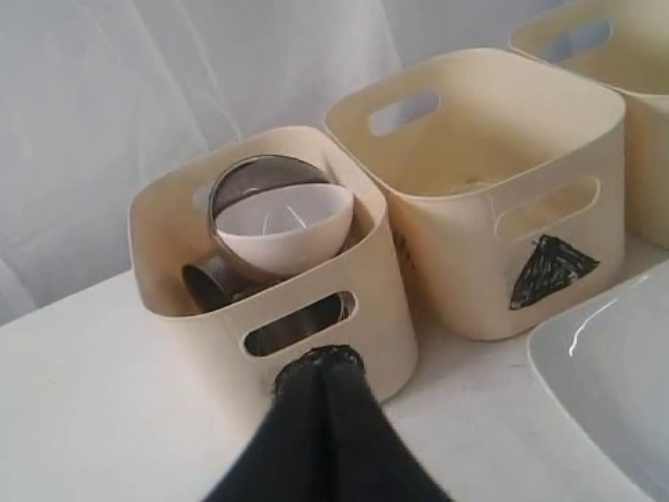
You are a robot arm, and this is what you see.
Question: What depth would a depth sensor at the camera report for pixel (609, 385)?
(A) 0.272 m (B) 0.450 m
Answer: (B)

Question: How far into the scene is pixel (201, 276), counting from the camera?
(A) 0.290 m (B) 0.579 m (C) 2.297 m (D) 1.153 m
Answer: (B)

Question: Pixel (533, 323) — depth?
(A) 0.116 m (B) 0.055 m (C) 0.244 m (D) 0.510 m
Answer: (D)

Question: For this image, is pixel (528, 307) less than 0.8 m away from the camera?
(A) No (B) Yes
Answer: (B)

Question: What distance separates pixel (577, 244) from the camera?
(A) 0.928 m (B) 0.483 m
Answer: (B)

